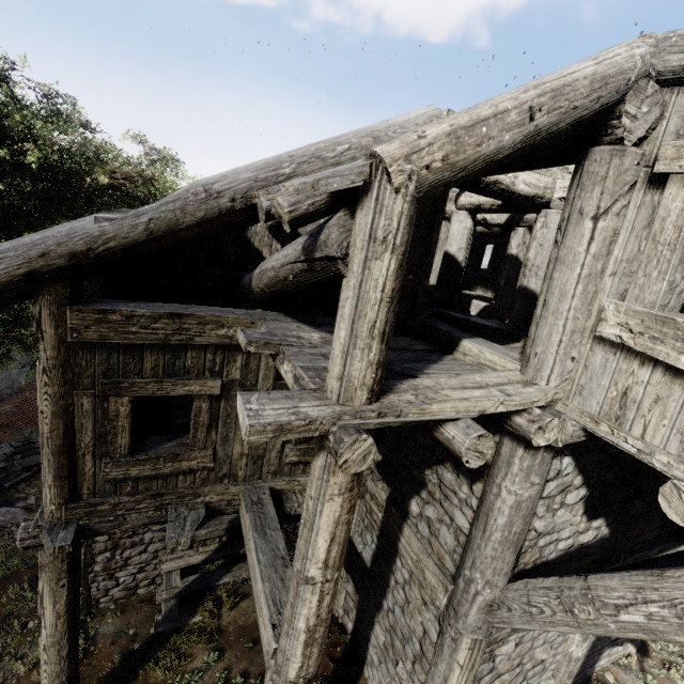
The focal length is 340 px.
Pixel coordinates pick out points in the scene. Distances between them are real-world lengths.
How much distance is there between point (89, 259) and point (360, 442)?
3395mm

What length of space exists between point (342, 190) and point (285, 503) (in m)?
4.74

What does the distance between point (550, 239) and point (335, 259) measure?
5.08 metres

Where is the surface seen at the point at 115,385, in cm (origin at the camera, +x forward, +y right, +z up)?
(409, -271, -52)

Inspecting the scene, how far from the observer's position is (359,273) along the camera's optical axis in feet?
7.39

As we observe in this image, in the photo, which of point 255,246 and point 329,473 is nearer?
point 329,473

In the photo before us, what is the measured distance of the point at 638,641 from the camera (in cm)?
667

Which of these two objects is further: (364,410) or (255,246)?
(255,246)

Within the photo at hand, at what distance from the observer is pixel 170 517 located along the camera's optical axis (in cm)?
477

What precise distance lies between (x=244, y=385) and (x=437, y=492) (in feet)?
10.0

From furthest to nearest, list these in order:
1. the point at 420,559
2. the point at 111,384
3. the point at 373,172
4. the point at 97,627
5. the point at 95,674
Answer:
the point at 97,627, the point at 95,674, the point at 420,559, the point at 111,384, the point at 373,172

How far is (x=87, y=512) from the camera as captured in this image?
4.49 metres

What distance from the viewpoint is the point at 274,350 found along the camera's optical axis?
3.62m

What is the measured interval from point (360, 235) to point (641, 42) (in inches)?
117

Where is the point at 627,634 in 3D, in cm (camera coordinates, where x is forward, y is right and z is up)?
(275, 230, -235)

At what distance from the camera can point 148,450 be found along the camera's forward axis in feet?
15.5

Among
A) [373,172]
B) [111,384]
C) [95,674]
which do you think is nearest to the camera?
[373,172]

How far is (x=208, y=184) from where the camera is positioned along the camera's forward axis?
149 inches

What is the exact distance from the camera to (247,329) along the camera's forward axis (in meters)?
3.85

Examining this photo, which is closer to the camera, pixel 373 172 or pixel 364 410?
pixel 373 172

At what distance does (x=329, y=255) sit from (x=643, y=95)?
2.84 meters

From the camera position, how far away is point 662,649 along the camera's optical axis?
22.8 feet

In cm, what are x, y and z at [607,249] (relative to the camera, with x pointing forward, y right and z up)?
(295, 229, 80)
